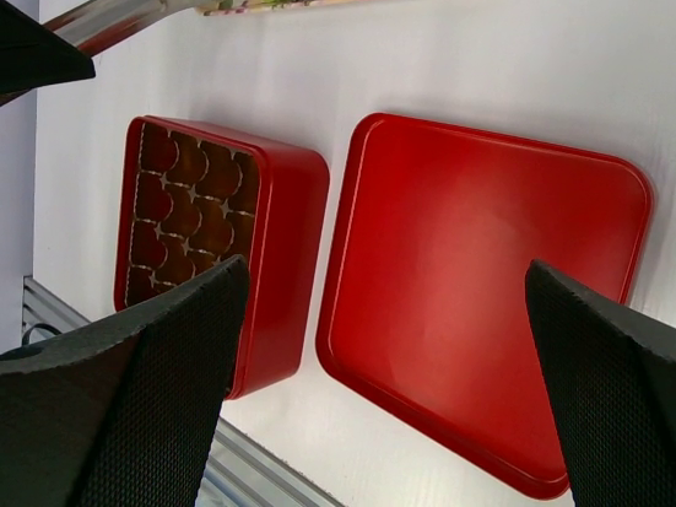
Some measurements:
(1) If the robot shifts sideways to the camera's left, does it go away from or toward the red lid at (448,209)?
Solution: away from
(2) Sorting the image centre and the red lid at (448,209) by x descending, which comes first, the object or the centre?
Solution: the object
